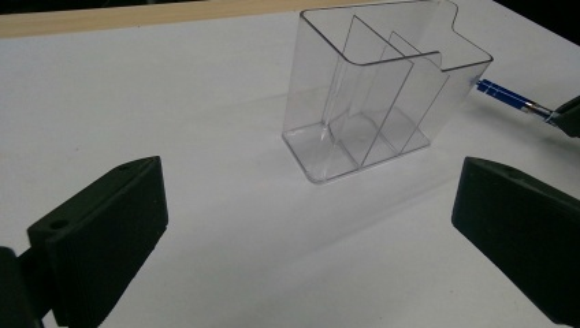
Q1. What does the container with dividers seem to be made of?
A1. Clear plastic

Q2. Depth ordering question: point <159, 297> in front of the pen at <508, 94> relative to the camera? Return JSON.
A2. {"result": true}

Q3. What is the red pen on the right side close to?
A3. The pen is blue rather than red, and it is close to the organizer and a dark object at the right edge.

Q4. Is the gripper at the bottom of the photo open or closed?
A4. The gripper is open, with a wide gap between its two fingers.

Q5. Could you work out the distance between point <212, 142> and the organizer at <382, 88> (millimeters)? Roughly is fine. Return JSON.
A5. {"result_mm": 135}

Q6. Based on this photo, what's the distance between point <264, 49> and point <152, 104> (millimeters)? Roughly is fine. Return JSON.
A6. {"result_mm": 140}

Q7. Would you say the organizer at <382, 88> lies more than 110 mm from where the camera is? Return JSON.
A7. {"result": true}

